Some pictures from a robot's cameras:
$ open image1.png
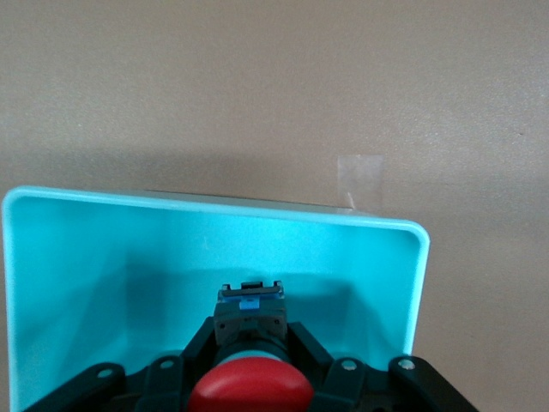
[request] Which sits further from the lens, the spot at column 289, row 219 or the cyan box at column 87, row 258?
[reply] cyan box at column 87, row 258
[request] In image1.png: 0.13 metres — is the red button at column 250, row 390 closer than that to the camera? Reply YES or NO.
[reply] YES.
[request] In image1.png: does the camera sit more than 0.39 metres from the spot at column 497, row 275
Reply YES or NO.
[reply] NO.
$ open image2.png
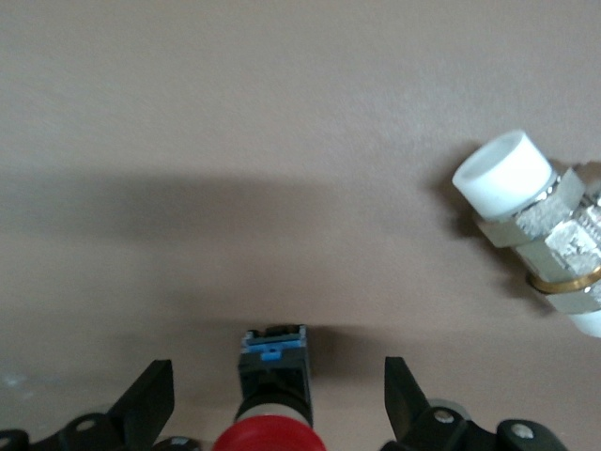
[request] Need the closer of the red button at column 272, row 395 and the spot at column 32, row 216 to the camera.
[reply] red button at column 272, row 395
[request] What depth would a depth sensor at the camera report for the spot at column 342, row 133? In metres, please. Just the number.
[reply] 0.170
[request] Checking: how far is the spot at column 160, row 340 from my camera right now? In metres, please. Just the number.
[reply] 0.184
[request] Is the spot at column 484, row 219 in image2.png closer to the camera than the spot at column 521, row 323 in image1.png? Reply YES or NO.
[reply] YES.
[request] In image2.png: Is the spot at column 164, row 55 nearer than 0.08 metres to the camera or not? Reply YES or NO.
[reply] NO.
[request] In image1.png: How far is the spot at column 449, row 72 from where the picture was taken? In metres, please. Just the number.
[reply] 0.165
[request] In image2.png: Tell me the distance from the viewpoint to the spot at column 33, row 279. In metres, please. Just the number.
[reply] 0.177
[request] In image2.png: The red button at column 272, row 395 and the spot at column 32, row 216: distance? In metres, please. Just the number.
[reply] 0.141
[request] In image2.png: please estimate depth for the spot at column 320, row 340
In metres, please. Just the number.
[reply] 0.186
